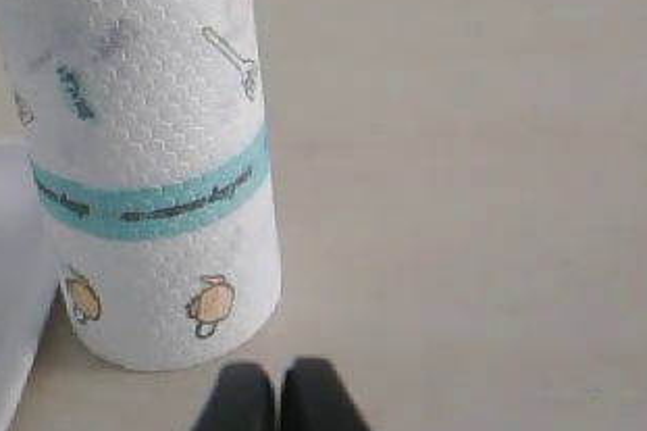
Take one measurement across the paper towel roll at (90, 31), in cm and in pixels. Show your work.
Real size: about 7.6 cm
Endpoints: (0, 41), (252, 14)
Size in the image = sqrt((252 - 0)^2 + (41 - 14)^2) = 253 px
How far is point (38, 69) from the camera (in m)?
0.303
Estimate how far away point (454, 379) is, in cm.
34.6
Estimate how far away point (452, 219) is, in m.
0.418
